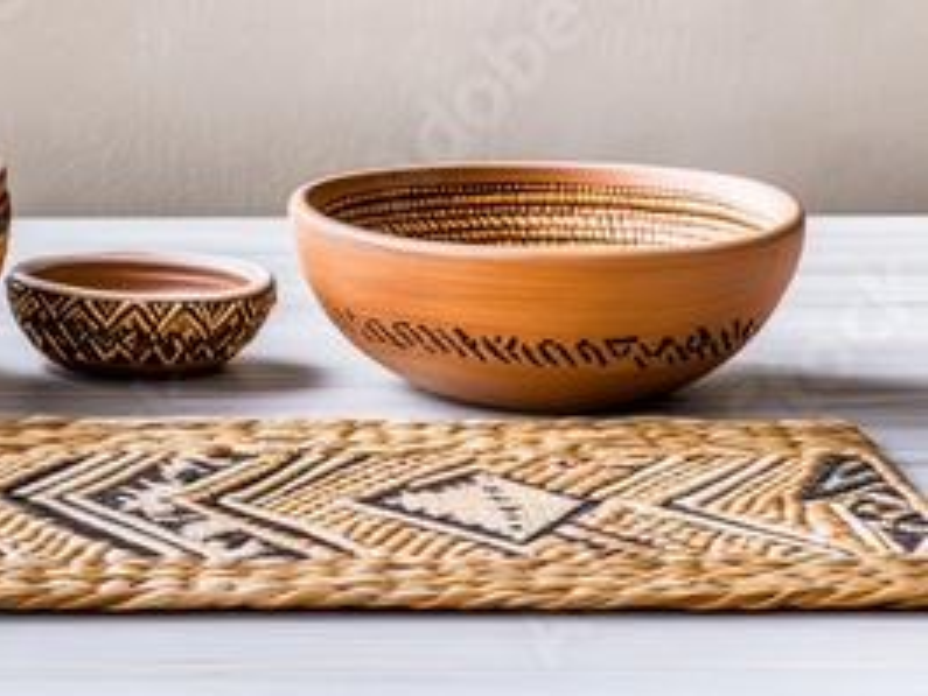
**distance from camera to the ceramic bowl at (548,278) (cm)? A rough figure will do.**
131 centimetres

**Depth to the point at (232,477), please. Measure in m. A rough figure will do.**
1.26 metres

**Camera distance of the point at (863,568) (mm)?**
1164 millimetres

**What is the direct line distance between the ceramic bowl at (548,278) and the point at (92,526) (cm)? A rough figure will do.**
23 centimetres

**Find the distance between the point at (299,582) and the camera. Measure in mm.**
1153 millimetres

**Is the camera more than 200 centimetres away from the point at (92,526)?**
no

